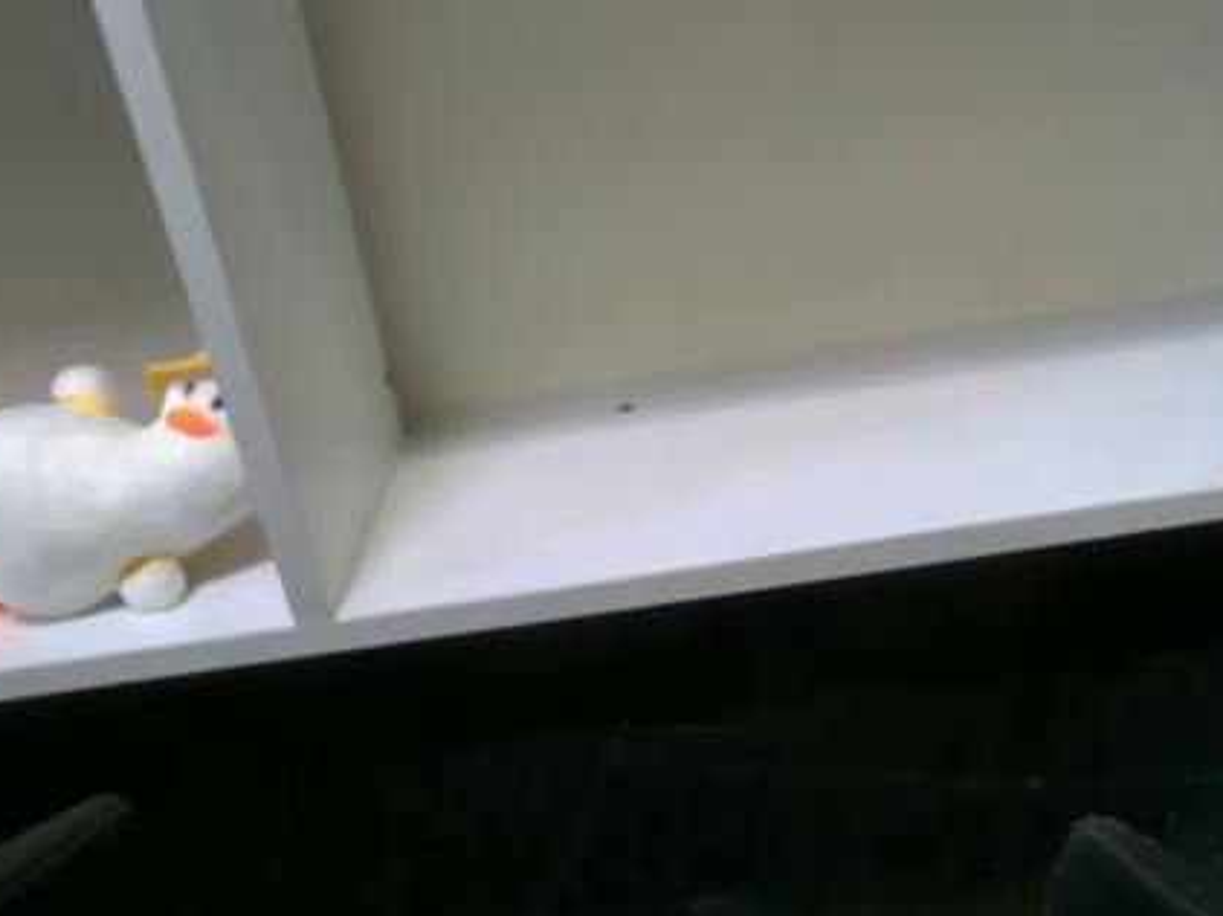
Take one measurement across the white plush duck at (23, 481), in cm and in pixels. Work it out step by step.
Actual size: about 7.8 cm
Endpoints: (12, 407), (43, 616)
Size in pixels = sqrt((43 - 12)^2 + (616 - 407)^2) = 211 px
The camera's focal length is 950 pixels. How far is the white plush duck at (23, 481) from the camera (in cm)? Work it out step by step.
Distance from the camera = focal length * actual size / size in pixels = 950 * 7.8 / 211 = 35.1 cm
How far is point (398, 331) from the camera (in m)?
0.465
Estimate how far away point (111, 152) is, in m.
0.413
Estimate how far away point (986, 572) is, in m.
0.429
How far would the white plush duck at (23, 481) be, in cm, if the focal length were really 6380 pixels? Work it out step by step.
Distance from the camera = focal length * actual size / size in pixels = 6380 * 7.8 / 211 = 235.8 cm
